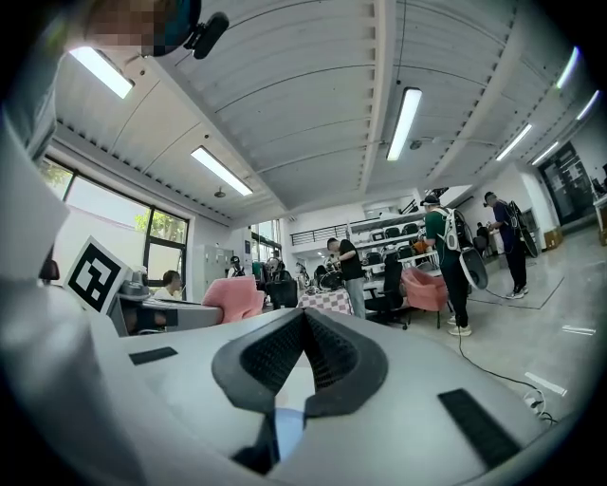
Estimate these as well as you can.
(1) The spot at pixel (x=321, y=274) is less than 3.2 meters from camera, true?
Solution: yep
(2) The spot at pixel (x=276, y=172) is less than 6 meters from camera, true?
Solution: yep
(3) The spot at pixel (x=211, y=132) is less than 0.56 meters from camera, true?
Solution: nope
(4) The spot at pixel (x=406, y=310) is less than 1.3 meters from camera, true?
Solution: nope
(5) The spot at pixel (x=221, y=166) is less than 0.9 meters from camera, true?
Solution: nope
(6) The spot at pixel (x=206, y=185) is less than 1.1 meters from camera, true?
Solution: nope
